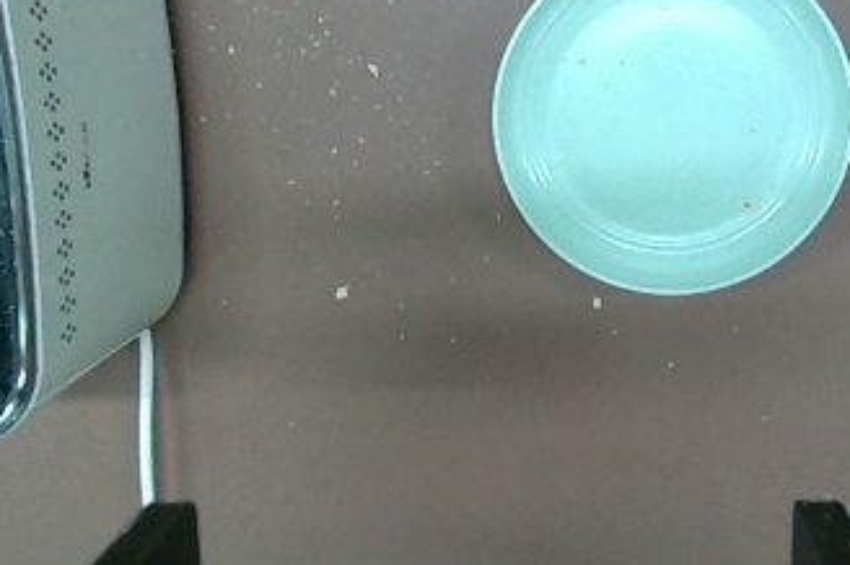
left-right and up-down from the gripper's centerline to the toaster located at (x=89, y=161) ... Left 211 millimetres, then up 27 millimetres.
forward distance from fingertips along the gripper's axis to the toaster located at (x=89, y=161) ... 305 millimetres.
